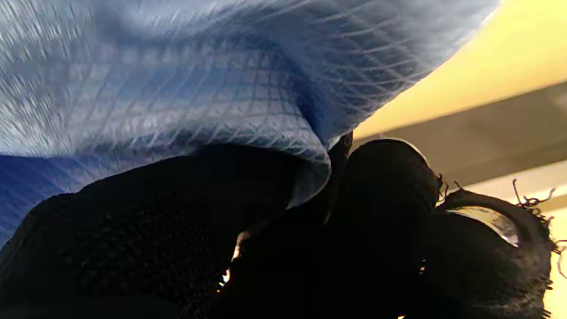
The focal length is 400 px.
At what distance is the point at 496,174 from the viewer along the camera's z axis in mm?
500

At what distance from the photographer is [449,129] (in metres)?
0.503

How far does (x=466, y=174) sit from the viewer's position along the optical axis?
500 mm

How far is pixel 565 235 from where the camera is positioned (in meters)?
0.492

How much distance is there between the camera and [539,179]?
1.633 feet

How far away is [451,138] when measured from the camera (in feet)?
1.648

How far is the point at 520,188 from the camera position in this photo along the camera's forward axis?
496 millimetres

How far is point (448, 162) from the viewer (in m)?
0.501
